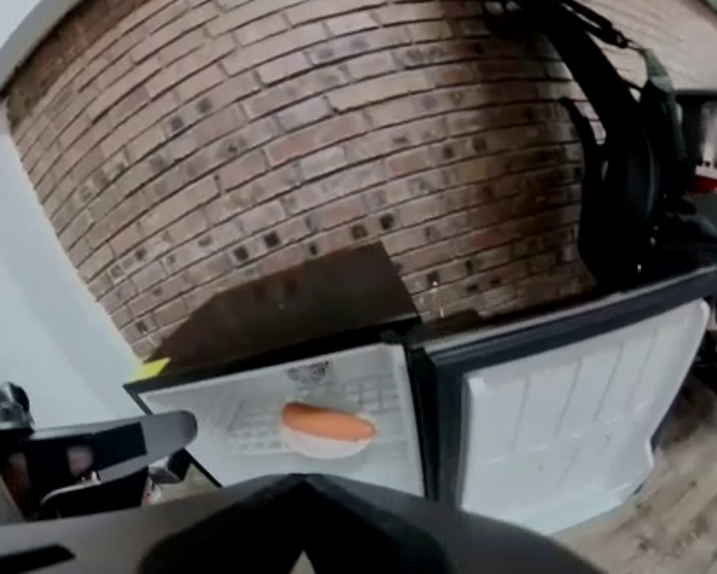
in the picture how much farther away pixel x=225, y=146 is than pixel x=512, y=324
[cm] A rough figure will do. ~34 centimeters
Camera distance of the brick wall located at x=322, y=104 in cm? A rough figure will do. ~54 centimeters
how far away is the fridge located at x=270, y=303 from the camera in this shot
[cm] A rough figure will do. ~39 centimeters
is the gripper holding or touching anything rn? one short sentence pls The gripper doesn't appear to be holding anything.
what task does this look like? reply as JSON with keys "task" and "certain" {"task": "possibly taking an item out of a fridge or putting one in", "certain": false}
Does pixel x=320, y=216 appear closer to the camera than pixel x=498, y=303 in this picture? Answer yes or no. yes
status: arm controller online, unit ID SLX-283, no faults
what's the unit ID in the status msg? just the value SLX-283
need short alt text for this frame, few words Open fridge by a brick wall
